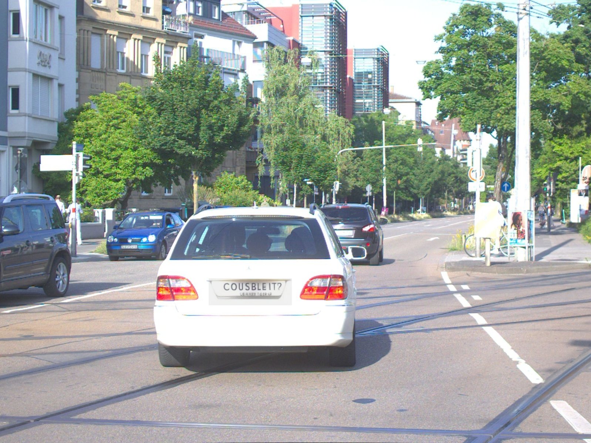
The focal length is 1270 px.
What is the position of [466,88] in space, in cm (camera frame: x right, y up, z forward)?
(745, 573, 5503)

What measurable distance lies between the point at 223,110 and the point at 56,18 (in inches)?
465

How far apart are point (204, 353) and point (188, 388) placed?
51 cm

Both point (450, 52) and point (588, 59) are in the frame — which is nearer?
point (450, 52)

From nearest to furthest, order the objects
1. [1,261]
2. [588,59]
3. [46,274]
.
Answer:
[1,261]
[46,274]
[588,59]

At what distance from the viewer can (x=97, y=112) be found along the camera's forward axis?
6145cm

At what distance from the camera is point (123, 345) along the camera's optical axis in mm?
13812

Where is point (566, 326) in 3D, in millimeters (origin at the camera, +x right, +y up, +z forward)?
(3565, -1370, 16638)

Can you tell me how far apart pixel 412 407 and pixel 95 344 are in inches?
204

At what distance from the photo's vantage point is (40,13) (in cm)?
5583

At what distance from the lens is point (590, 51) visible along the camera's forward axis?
6003 cm

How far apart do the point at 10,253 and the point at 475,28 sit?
3927cm

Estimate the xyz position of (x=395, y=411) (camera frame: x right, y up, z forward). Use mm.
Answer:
(757, -1425, 9567)

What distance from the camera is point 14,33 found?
5516 cm

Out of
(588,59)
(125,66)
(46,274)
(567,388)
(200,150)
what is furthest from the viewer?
(125,66)

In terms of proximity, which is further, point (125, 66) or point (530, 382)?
point (125, 66)

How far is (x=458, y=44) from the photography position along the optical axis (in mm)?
54724

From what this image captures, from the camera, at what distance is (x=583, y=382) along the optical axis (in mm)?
11444

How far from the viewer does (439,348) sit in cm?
1359

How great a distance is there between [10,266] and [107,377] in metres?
7.83

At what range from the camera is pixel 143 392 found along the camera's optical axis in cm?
1034

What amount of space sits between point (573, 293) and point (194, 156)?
106 feet

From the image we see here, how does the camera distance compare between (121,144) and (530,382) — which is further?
(121,144)
